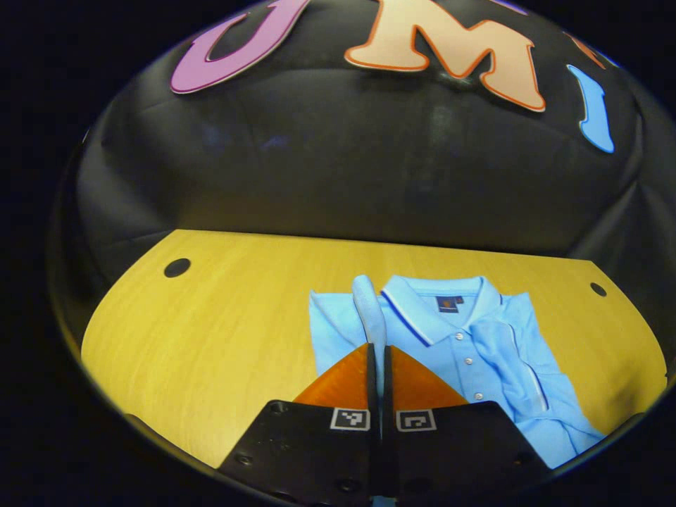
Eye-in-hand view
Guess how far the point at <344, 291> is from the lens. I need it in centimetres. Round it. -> 26 cm
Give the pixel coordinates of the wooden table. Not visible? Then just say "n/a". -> <213, 331>
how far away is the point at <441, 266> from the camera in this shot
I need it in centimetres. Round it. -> 31 cm
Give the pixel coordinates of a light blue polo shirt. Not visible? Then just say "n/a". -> <474, 345>
